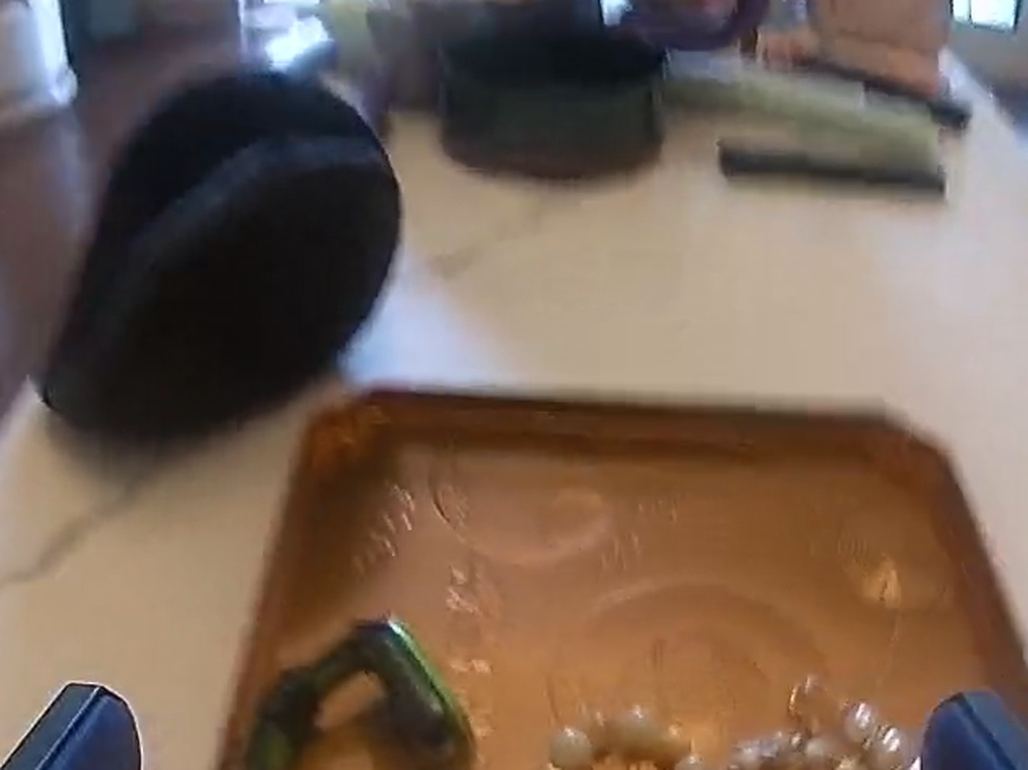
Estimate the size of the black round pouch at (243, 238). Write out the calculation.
True size ≈ 15.3 cm
Edge pixels: (175, 438), (299, 79)
Size in the image = √((299 - 175)² + (438 - 79)²) = 380 px
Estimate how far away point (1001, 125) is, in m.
0.730
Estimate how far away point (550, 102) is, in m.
0.555
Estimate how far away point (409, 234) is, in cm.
52.8
